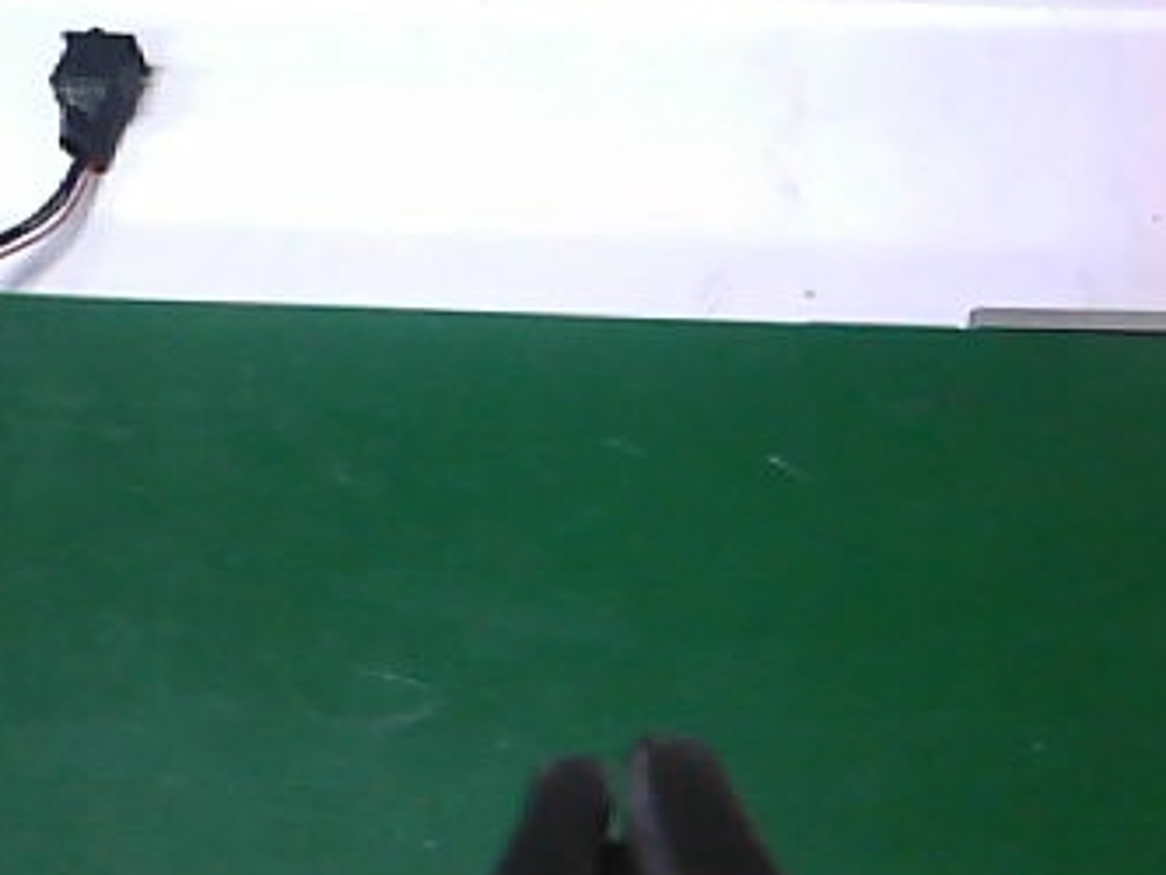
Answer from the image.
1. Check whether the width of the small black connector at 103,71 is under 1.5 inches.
Yes.
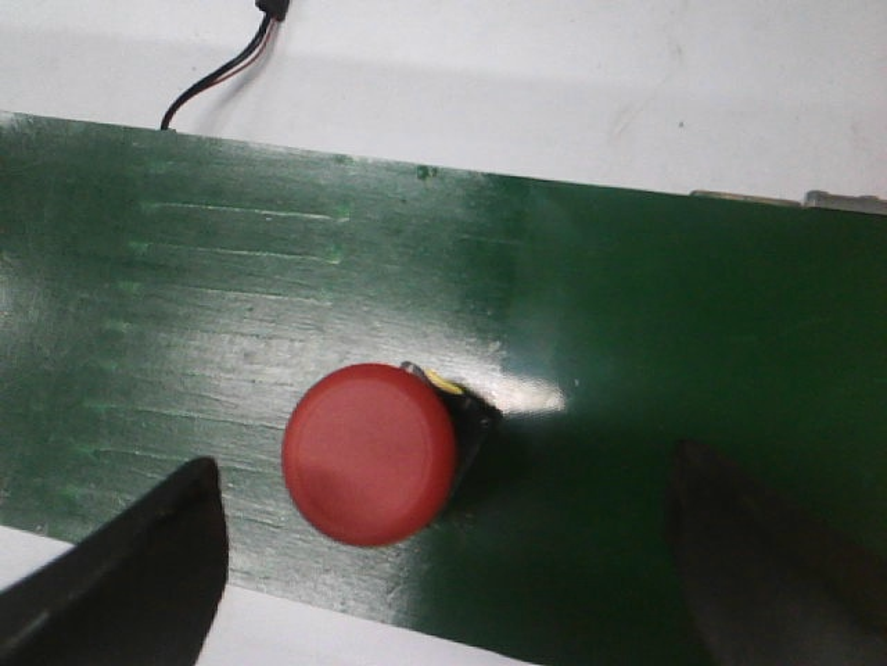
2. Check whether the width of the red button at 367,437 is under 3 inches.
Yes.
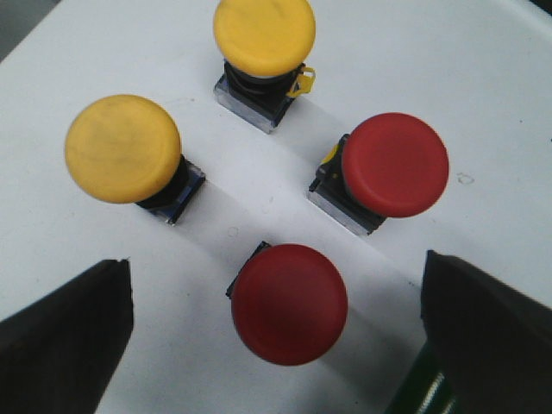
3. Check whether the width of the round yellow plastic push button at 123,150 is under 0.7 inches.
No.
